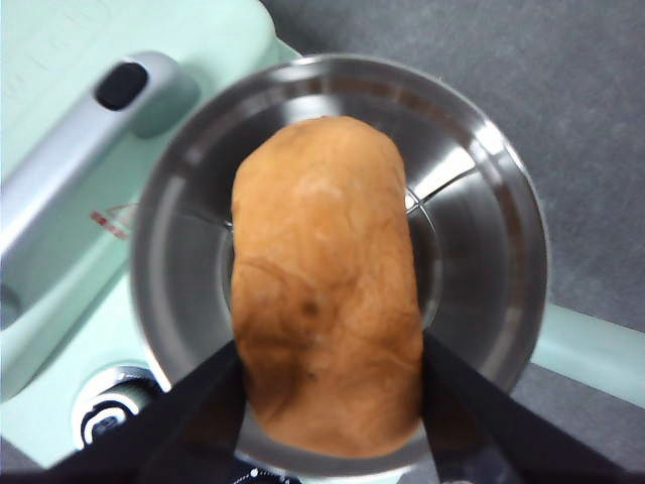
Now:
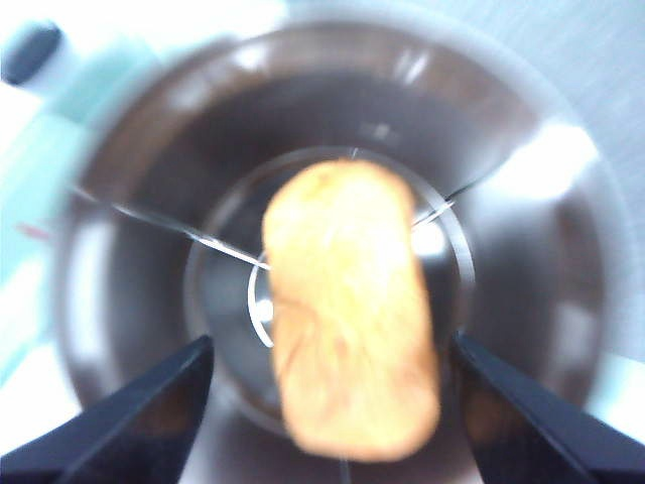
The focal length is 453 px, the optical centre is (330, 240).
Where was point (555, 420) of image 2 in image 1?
on the gripper
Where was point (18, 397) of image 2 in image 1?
[74, 362]
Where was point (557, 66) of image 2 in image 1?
[512, 93]
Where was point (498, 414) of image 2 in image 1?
on the gripper
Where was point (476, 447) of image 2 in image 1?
on the gripper
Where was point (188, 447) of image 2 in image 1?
on the gripper
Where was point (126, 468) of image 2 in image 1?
on the gripper
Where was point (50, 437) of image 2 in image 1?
on the gripper
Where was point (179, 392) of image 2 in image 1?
on the gripper
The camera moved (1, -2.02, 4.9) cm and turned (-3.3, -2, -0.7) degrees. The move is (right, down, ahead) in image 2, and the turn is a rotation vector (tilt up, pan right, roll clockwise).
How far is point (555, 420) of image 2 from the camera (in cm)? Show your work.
Match in image 1: it moves with the camera, so can't triangulate
Estimated depth: about 7.9 cm
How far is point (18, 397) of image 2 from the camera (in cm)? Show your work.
Match in image 1: (74, 362)
Lens distortion: small
Without the rotation = (74, 362) rotated by (3.3, 2, 0.7) degrees = (96, 329)
Shift in x = 96 - 18 = 78 px
Pixels from centre = 96 - 330 = -234 px
Depth = (focal length * move right - pixels from centre * move ahead) / shift = (453 * 1 - (-234) * 4.9) / 78 = (453 - (-1146.6)) / 78 = 1599.6 / 78 = 20.5 cm
